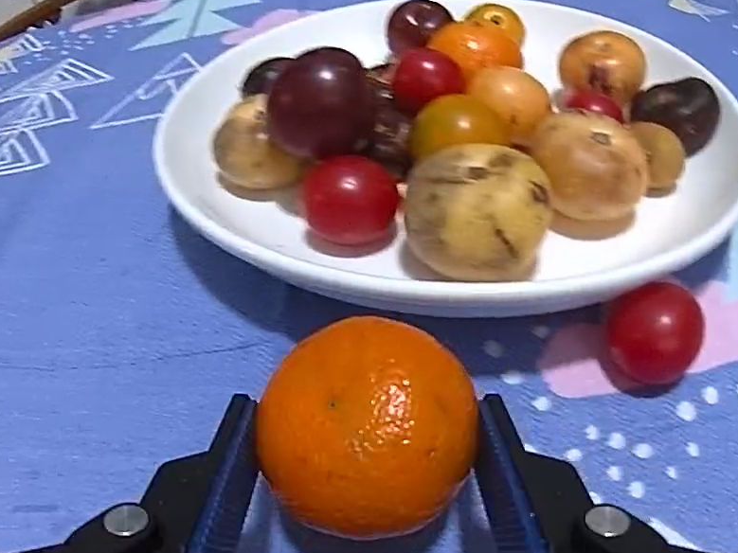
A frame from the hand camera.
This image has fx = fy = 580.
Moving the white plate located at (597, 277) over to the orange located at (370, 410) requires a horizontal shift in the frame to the left.
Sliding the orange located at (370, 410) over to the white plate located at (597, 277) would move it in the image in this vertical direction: up.
